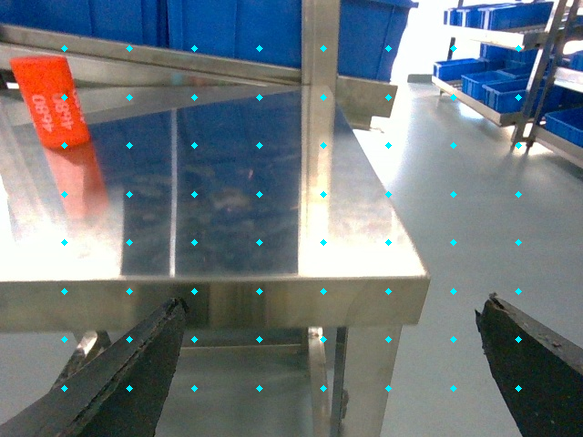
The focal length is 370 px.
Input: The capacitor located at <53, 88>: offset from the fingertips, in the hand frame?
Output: 24.9 cm left, 0.9 cm up and 29.0 cm forward.
